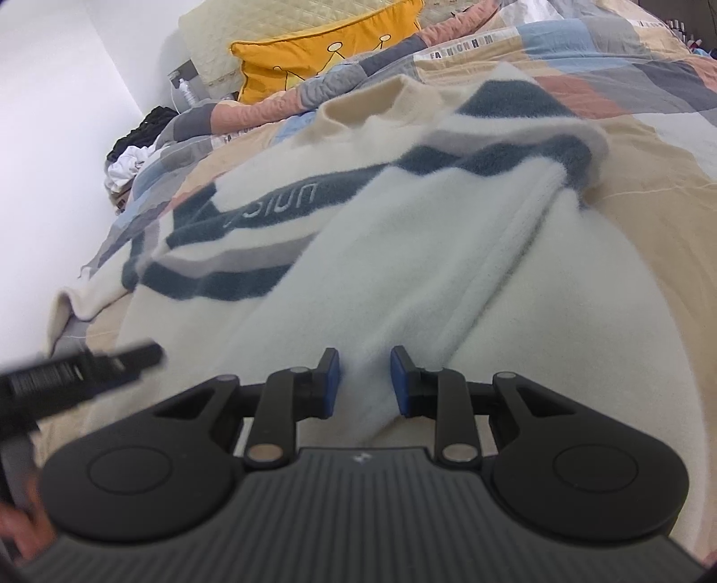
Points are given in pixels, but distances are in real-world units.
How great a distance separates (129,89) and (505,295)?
1.901m

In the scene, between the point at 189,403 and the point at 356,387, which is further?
the point at 356,387

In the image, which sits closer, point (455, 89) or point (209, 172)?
point (455, 89)

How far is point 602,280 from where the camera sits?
134 mm

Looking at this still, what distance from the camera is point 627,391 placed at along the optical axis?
4.21 inches

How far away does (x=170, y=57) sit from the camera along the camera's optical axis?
1080 millimetres

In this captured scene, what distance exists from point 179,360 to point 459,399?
0.247 meters

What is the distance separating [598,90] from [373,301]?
1.643 feet

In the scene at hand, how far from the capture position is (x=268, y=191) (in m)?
0.411

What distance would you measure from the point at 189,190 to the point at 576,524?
29.49 inches

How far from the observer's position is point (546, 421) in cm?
6.1

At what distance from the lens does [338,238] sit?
22.9cm

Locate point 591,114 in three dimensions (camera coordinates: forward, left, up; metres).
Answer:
(0.313, -0.294, 0.212)

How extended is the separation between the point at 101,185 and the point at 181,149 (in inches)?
28.27

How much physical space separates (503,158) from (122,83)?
1.865 meters

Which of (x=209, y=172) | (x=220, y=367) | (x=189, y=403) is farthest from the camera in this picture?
(x=209, y=172)

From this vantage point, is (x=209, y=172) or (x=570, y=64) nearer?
(x=570, y=64)

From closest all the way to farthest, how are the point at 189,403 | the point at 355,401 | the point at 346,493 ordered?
the point at 346,493
the point at 189,403
the point at 355,401

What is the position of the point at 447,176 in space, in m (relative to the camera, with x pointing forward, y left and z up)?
(0.220, -0.060, 0.072)

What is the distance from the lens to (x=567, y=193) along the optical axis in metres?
0.150

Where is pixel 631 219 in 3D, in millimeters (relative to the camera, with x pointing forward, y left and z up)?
(188, -204, 45)

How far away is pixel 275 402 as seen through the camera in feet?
0.255

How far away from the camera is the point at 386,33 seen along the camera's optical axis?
0.775 m
